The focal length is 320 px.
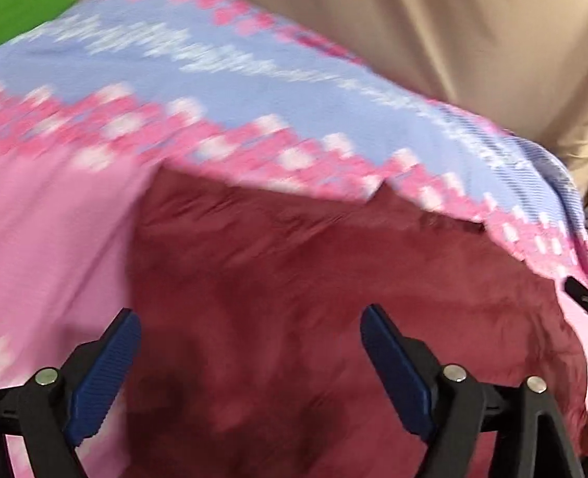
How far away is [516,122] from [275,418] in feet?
2.60

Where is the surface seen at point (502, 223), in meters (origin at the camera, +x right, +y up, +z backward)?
(0.338, 0.020, -0.441)

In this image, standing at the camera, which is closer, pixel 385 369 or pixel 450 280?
pixel 385 369

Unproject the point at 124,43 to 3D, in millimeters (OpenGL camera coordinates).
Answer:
(-217, 262, -327)

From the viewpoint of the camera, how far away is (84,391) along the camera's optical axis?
0.203 feet

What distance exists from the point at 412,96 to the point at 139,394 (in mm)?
594

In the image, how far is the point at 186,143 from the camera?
29.2 centimetres

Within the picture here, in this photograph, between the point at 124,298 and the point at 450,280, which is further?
the point at 450,280

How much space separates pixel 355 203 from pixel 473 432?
0.23 metres

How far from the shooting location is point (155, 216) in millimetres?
183

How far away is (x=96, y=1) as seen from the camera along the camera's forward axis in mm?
313

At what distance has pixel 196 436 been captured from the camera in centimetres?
11.4

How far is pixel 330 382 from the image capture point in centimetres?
15.1

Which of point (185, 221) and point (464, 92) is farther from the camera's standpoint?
point (464, 92)

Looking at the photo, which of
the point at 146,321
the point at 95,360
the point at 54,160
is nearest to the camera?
the point at 95,360

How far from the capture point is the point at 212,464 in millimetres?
108

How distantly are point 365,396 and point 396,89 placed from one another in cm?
51.8

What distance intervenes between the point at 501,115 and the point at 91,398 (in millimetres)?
813

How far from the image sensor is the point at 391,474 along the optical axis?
0.414 feet

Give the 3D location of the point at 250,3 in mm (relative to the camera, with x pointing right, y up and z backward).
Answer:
(-58, 389, -428)

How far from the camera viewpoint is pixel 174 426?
0.378ft

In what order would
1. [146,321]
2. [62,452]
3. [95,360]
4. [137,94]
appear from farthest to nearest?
[137,94]
[146,321]
[95,360]
[62,452]

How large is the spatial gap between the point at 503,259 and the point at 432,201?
123 millimetres
